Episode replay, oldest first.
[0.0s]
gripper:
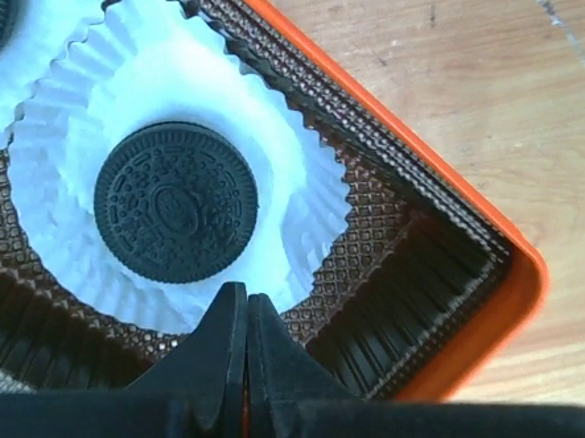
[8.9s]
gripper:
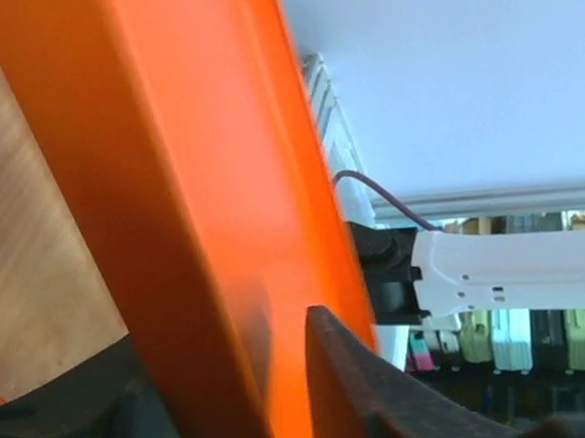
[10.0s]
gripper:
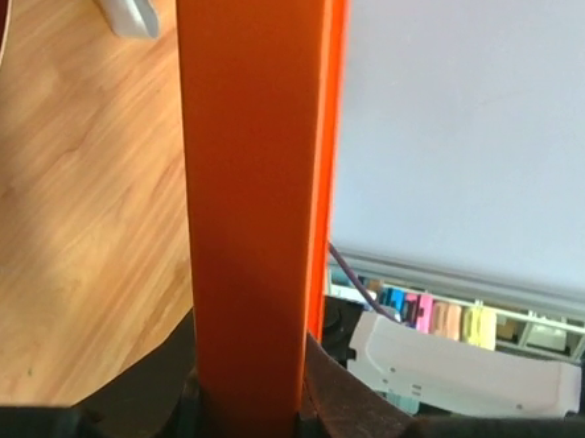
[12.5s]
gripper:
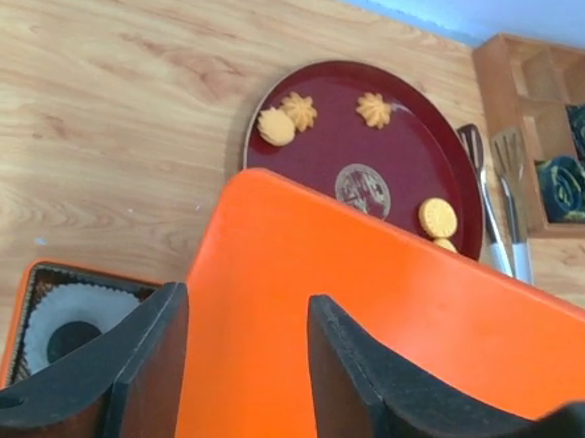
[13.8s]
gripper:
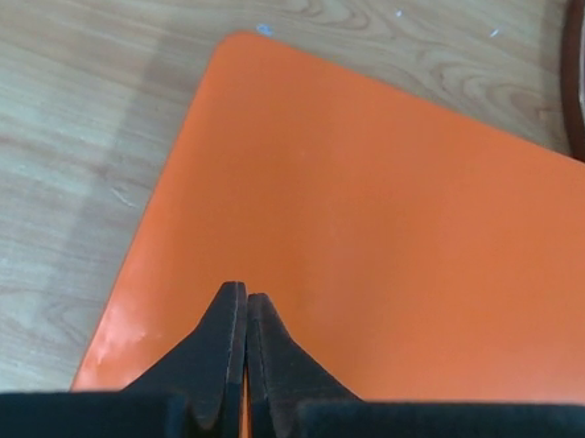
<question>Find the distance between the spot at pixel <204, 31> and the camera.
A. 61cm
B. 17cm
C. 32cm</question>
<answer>C</answer>
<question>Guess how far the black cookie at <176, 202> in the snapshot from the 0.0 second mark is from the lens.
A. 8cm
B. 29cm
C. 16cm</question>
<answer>C</answer>
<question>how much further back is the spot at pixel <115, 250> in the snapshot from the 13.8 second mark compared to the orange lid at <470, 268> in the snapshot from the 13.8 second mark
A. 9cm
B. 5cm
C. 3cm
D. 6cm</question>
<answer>D</answer>
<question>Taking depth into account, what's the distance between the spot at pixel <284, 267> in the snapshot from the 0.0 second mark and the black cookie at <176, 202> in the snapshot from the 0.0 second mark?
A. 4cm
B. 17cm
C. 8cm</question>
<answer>A</answer>
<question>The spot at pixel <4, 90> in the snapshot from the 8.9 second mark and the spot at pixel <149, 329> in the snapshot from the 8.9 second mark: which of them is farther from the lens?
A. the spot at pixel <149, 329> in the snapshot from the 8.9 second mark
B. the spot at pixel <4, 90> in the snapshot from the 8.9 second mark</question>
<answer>B</answer>
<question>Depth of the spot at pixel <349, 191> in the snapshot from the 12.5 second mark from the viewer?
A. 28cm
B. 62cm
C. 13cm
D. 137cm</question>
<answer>B</answer>
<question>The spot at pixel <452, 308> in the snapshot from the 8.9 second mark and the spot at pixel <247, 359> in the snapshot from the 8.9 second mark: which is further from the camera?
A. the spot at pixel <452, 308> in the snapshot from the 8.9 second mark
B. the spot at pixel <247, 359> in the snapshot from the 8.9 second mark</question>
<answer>A</answer>
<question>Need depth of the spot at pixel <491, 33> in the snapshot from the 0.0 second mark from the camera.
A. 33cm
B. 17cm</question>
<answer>B</answer>
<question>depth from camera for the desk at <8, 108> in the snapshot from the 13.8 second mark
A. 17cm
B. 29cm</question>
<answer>B</answer>
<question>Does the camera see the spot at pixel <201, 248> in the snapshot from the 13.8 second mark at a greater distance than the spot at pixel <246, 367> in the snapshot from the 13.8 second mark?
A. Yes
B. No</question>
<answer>A</answer>
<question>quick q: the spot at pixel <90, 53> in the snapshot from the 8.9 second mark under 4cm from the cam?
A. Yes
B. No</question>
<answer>B</answer>
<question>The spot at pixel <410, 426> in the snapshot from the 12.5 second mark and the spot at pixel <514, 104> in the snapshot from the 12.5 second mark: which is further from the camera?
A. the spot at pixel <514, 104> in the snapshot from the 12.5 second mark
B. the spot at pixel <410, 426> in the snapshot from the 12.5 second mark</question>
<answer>A</answer>
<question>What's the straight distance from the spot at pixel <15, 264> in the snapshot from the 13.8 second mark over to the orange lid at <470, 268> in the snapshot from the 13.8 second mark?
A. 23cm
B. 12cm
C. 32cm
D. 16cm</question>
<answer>A</answer>
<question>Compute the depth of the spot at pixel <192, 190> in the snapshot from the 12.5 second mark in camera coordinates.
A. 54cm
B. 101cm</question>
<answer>A</answer>
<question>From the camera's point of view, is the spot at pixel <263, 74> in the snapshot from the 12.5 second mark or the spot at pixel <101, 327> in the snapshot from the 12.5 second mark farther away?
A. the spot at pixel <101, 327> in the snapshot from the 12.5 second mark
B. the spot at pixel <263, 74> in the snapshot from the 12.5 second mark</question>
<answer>B</answer>
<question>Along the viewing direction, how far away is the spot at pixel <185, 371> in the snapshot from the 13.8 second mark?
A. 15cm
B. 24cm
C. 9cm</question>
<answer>C</answer>
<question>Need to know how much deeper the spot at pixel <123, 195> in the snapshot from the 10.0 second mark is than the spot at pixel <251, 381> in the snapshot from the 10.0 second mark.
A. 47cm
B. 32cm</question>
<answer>B</answer>
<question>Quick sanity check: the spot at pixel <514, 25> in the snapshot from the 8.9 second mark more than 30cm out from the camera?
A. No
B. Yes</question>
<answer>B</answer>
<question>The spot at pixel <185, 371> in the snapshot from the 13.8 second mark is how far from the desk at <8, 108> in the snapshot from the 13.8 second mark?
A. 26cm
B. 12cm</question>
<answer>A</answer>
